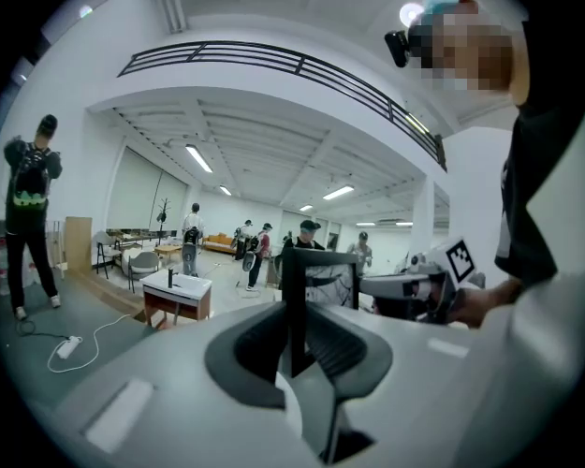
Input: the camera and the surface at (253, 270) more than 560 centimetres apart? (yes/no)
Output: No
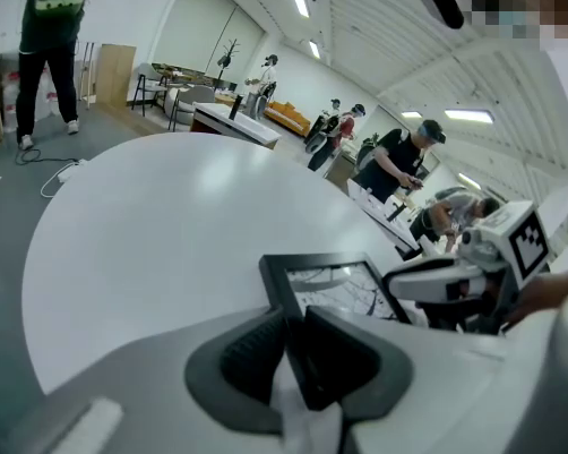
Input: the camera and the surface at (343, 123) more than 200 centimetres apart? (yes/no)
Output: Yes
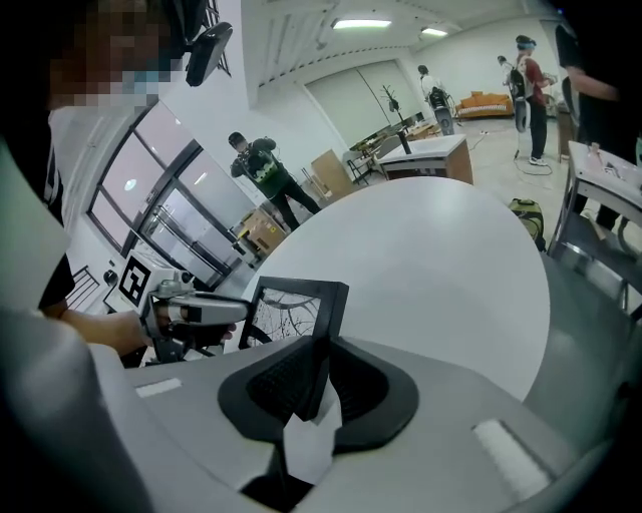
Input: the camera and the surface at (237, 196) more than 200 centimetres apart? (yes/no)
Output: Yes
